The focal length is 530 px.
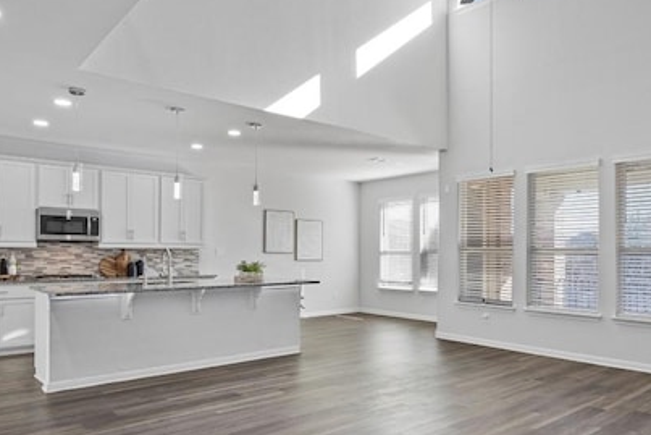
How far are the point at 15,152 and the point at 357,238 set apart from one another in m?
5.89

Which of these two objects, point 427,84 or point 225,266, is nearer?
point 427,84

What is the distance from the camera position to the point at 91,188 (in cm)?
714

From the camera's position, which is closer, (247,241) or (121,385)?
(121,385)

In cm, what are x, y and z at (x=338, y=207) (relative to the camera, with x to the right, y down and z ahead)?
(27, -18, 1019)

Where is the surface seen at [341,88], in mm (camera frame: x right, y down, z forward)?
(196, -1441, 5985)

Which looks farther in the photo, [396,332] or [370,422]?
[396,332]

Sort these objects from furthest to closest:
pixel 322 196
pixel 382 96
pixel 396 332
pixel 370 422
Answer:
pixel 322 196
pixel 396 332
pixel 382 96
pixel 370 422

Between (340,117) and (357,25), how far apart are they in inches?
46.1

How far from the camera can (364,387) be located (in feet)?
15.1

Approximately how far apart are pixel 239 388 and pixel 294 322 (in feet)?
5.59

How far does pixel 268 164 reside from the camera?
8569 mm

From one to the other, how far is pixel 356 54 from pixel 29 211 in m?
4.41

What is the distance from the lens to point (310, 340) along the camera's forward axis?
7068 millimetres

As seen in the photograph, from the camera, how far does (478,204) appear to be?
22.3 feet

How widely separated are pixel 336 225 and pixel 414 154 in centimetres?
302

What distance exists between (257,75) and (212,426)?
10.7 ft

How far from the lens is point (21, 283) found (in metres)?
6.39

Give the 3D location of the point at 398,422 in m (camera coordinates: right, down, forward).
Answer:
(0.52, 1.45, 3.63)

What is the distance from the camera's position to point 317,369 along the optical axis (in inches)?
209

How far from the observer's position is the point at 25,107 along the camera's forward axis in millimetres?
5624

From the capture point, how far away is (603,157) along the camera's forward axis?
5.56m

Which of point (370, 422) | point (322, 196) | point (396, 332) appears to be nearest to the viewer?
point (370, 422)
